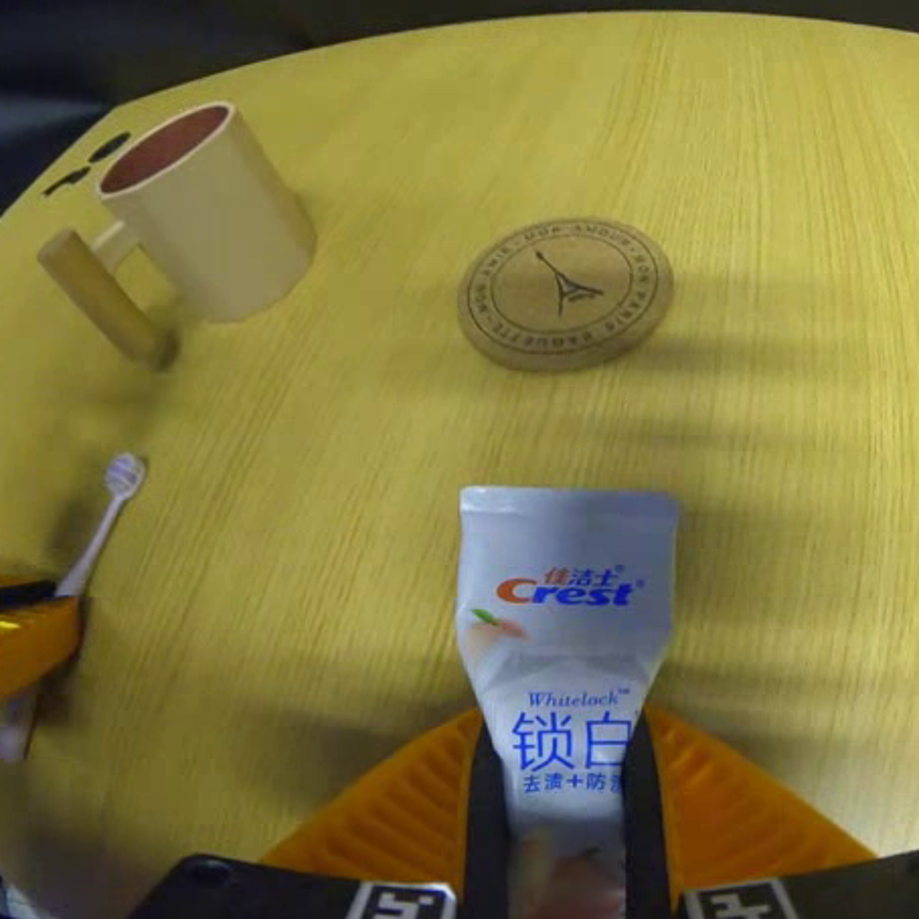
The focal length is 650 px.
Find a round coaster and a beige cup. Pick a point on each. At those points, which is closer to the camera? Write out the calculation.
Round coaster: pixel (567, 284), depth: about 28.9 cm
Beige cup: pixel (191, 189), depth: about 24.2 cm
Comparison: 24.2 < 28.9
Closer to the camera: beige cup
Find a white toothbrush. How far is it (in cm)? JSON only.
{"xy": [126, 466], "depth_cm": 27.2}
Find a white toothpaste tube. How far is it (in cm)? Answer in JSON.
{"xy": [567, 547], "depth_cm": 14.1}
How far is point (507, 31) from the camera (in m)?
0.462
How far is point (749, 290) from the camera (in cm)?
27.1
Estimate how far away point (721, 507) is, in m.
0.221
